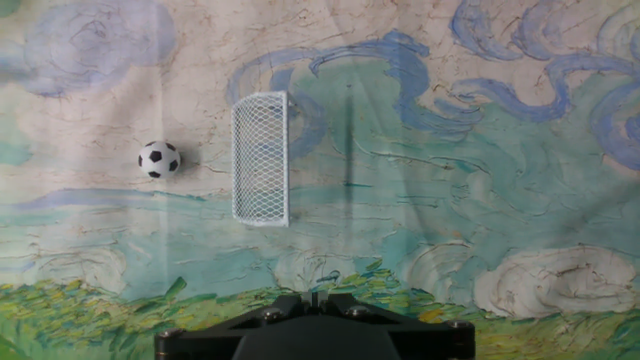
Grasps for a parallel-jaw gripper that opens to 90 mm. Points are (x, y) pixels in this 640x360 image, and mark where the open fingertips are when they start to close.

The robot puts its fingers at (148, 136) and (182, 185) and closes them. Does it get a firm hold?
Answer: Yes

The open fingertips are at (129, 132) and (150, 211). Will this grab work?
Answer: No

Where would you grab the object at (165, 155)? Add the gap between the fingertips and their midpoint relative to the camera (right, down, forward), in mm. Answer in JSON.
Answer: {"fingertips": [[163, 189], [168, 130]], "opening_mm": 55, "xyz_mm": [-146, -14, 421]}

